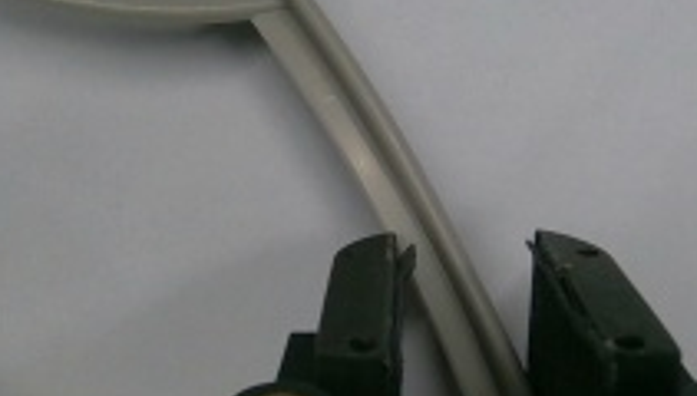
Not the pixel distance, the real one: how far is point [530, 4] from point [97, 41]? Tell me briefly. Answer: 7.2 cm or so.
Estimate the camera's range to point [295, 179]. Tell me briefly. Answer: It's about 9.9 cm away.
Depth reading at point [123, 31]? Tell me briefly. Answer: Its depth is about 10.5 cm.
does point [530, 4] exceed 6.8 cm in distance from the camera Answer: yes
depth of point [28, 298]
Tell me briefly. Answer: I'd say 11.0 cm.
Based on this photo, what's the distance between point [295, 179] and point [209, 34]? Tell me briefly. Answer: It's about 2.5 cm.
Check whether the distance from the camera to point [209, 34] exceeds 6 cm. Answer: yes
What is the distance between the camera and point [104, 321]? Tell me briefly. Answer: Roughly 9.7 cm from the viewpoint.
